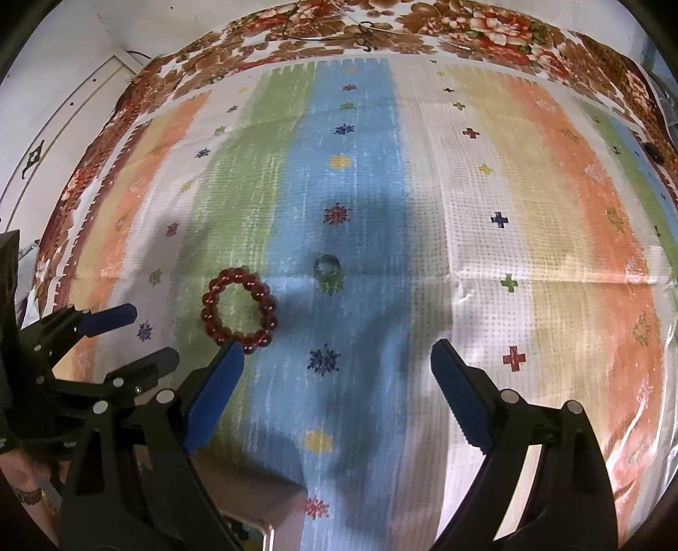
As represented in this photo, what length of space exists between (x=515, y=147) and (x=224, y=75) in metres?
0.588

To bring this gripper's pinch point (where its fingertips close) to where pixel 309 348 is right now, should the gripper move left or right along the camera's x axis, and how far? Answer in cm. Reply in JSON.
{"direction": "left", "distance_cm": 2.3}

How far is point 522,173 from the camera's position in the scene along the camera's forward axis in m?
0.208

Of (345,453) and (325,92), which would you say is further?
(325,92)

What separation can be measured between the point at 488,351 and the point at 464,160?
0.181 m

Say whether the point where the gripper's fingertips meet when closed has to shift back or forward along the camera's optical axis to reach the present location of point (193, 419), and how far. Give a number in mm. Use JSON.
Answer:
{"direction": "back", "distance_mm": 67}

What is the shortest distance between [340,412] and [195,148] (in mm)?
380

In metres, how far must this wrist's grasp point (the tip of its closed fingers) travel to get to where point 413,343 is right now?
0.067

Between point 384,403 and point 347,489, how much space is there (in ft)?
0.237

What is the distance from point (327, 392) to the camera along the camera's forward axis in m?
0.169

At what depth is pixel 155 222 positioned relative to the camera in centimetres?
26.4

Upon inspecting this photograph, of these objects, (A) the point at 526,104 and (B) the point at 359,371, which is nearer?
(B) the point at 359,371

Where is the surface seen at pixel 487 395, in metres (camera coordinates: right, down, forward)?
(0.050, 0.040, 0.071)

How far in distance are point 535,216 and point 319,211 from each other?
205mm

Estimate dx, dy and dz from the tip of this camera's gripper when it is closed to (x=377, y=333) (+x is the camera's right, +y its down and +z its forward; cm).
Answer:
(2.6, 0.4, 5.1)

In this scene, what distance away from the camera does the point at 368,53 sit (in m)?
0.355

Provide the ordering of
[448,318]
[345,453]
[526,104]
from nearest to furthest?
[345,453], [448,318], [526,104]

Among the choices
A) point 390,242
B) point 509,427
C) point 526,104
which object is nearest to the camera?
point 509,427

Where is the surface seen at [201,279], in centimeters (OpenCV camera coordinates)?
(-13.0, 0.3, 22.2)

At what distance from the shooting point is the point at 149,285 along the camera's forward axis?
0.231 m

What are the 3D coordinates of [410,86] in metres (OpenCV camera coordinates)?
(0.101, -0.268, 0.288)

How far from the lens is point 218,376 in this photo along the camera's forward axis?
0.086m

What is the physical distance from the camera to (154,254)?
24.5 cm

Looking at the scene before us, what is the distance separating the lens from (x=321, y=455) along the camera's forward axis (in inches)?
5.93

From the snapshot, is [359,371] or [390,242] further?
[390,242]

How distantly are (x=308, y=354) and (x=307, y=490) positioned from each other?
4.25 inches

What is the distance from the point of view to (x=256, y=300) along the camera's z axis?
0.204 m
